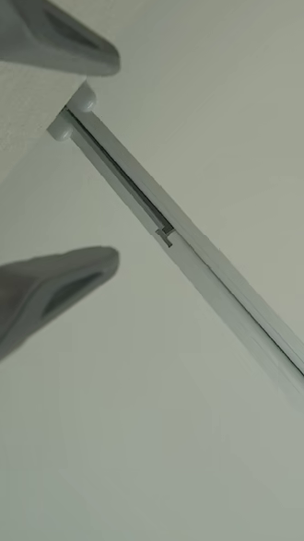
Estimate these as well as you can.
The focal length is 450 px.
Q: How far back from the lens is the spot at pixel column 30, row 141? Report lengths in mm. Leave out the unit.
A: 458
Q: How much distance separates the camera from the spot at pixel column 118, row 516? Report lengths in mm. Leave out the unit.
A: 865
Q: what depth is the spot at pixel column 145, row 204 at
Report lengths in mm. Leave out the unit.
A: 750
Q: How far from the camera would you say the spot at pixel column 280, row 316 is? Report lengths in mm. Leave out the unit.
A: 698
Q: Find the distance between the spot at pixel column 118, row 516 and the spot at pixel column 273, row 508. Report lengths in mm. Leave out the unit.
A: 269
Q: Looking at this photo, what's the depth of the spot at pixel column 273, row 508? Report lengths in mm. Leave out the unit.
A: 762
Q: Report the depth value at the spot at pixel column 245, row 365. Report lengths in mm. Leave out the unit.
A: 735
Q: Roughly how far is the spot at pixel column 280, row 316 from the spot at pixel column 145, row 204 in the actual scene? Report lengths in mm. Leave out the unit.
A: 270
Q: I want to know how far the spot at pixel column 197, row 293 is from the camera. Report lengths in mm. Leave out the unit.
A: 742
